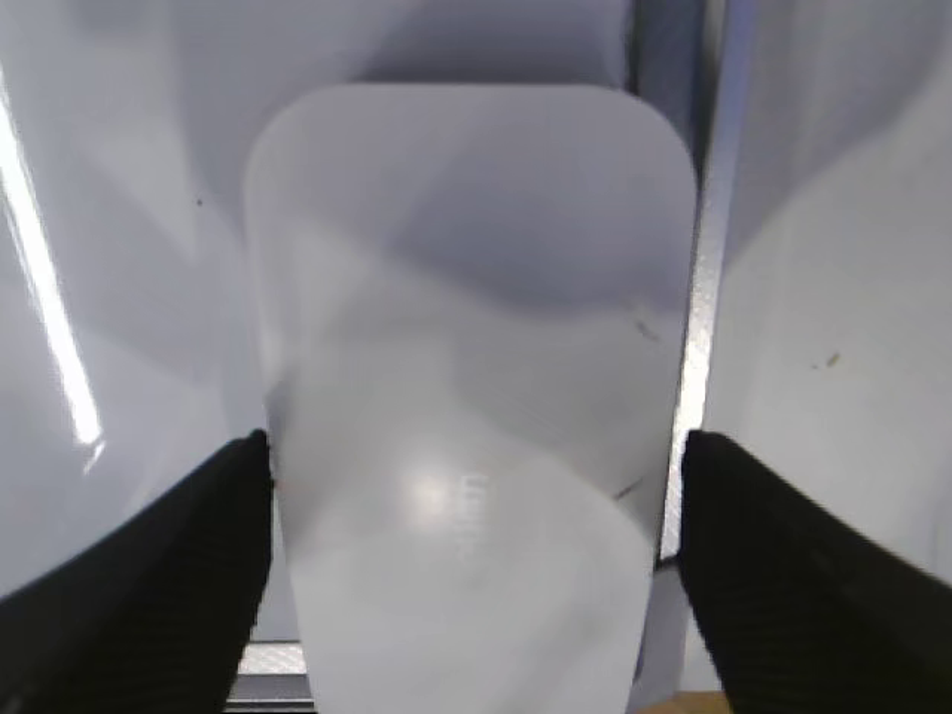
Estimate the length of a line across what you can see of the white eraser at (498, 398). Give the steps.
Physical span ≈ 6.0 cm
Endpoints: (269, 398), (673, 398)
Span in pixels = 673 - 269 = 404 px
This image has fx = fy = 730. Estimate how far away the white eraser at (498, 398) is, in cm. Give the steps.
Distance from the camera = focal length × physical span / span in pixels = 730 × 6.0 / 404 = 10.8 cm
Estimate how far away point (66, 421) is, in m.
0.151
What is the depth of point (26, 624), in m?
0.069
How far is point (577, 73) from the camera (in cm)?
12.1
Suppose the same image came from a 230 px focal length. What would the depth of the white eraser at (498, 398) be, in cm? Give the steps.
Distance from the camera = focal length × physical span / span in pixels = 230 × 6.0 / 404 = 3.4 cm
